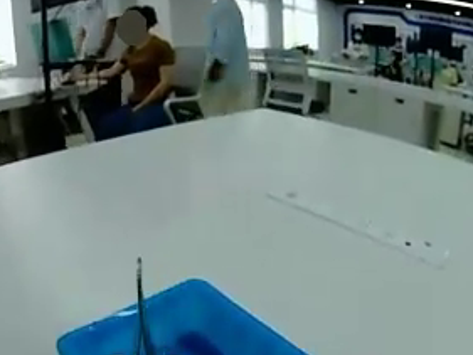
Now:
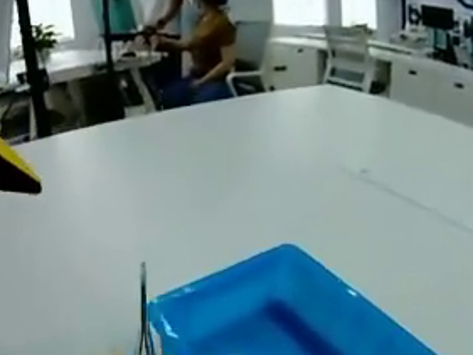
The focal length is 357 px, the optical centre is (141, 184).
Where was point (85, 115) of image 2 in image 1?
[24, 144]
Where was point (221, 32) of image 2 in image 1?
[159, 58]
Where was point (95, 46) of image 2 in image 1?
[35, 74]
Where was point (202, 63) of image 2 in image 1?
[140, 89]
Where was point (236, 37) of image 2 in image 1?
[175, 63]
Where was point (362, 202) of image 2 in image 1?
[286, 228]
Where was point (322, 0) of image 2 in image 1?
[263, 23]
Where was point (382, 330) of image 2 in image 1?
out of view
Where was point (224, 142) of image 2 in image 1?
[152, 173]
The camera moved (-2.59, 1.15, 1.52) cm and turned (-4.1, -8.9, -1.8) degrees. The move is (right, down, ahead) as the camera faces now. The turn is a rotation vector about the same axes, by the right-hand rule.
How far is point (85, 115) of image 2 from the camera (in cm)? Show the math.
Match in image 1: (24, 144)
Lens distortion: small
Corrected for the turn = (24, 144) rotated by (4.1, 8.9, 1.8) degrees = (84, 117)
Parallax in y = 117 − 115 = 2 px, too small to triangulate
Depth ≈ 283.1 cm
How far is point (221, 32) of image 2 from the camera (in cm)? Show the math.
Match in image 1: (159, 58)
Lens distortion: too large to triangulate
Depth ≈ 202.8 cm
